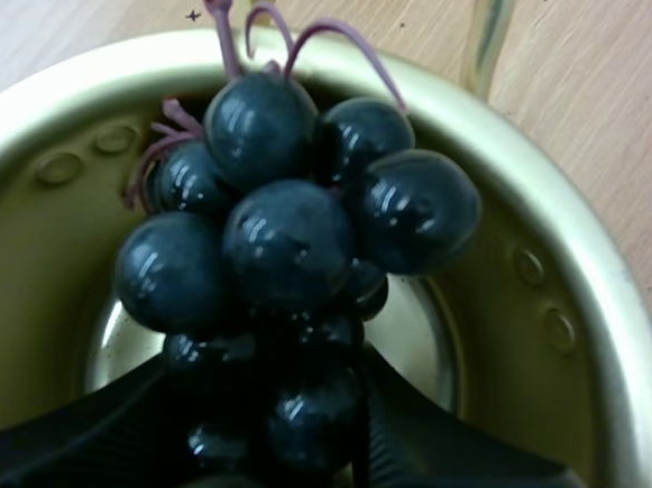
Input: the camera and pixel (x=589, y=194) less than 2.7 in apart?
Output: no
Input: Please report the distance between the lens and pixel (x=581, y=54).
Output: Depth: 6.4 in.
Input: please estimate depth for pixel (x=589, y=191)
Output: Its depth is about 6.1 in.
